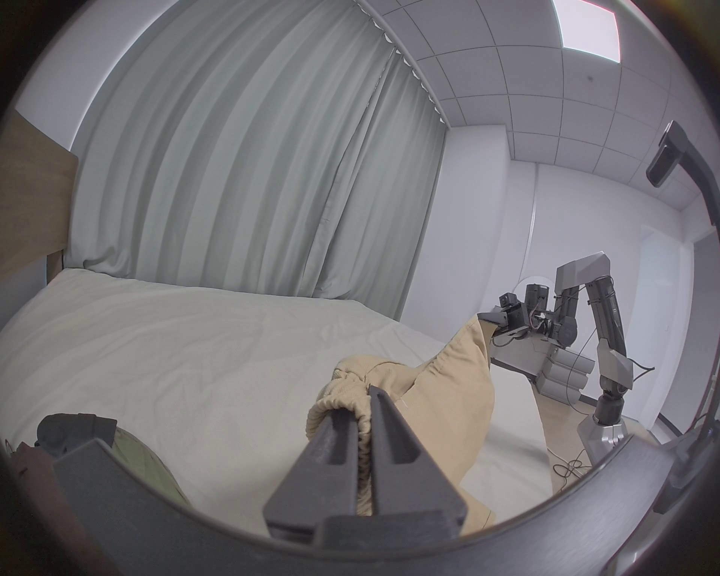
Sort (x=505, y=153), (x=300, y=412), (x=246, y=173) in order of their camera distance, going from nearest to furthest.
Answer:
1. (x=300, y=412)
2. (x=246, y=173)
3. (x=505, y=153)

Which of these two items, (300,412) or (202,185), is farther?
(202,185)

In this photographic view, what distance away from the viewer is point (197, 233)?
2.533 feet

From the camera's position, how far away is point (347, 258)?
153.3 centimetres

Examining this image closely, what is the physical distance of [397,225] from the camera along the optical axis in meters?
1.859

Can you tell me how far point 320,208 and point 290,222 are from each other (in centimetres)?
23.5

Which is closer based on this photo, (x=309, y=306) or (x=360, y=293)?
(x=309, y=306)

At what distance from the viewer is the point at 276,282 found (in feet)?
4.002

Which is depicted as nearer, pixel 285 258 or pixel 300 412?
pixel 300 412

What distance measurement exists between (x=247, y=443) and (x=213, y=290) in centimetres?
87.8

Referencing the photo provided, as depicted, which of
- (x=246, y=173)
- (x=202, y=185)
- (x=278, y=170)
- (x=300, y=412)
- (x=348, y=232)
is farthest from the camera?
(x=348, y=232)

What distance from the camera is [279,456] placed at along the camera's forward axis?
0.777 feet

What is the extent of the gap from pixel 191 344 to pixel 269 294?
0.813m

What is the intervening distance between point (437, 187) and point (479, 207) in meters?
0.576

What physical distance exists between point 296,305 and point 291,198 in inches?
25.41

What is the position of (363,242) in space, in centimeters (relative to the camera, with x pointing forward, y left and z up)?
(160.3, -3.2, 38.5)

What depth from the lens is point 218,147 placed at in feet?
2.241

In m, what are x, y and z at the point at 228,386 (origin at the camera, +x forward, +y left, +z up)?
(0.338, 0.279, -0.209)

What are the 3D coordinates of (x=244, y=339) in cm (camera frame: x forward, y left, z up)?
(55.1, 36.5, -16.0)

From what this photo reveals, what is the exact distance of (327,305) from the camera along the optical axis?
1287 mm

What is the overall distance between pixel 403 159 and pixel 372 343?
1706mm

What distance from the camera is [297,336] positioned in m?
0.704

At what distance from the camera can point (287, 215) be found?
1.115 metres
